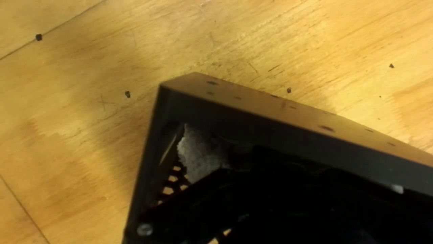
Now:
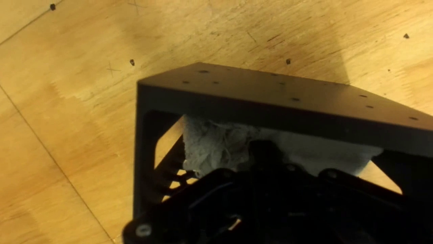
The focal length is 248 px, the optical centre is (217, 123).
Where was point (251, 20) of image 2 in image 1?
[252, 51]
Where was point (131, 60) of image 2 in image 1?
[126, 92]
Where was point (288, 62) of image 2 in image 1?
[289, 91]
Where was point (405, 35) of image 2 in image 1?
[390, 65]
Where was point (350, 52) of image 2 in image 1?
[345, 81]
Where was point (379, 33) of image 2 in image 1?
[368, 63]
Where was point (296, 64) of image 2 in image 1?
[296, 93]
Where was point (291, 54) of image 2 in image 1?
[291, 83]
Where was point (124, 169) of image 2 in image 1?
[114, 214]
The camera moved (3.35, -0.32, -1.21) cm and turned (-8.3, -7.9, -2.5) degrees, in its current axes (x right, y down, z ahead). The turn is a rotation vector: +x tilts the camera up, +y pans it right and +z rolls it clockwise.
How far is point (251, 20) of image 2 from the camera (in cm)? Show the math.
Same point in image 1: (252, 51)
Lens distortion: small
Without the rotation = (252, 51) rotated by (8.3, 7.9, 2.5) degrees = (295, 10)
Disparity in x = 295 - 251 = 44 px
Pixels from centre = 295 - 217 = 78 px
Depth = (focal length · move right - pixels from centre · move ahead) / disparity = (248 · 3.35 - 78 · (-1.21)) / 44 = (830.8 - (-94.38)) / 44 = 925.18 / 44 = 21.0 cm
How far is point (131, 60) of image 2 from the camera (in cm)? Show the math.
Same point in image 1: (126, 92)
Lens distortion: small
Without the rotation = (126, 92) rotated by (8.3, 7.9, 2.5) degrees = (163, 53)
Disparity in x = 163 - 131 = 32 px
Pixels from centre = 163 - 217 = -54 px
Depth = (focal length · move right - pixels from centre · move ahead) / disparity = (248 · 3.35 - (-54) · (-1.21)) / 32 = (830.8 - 65.34) / 32 = 765.46 / 32 = 23.9 cm
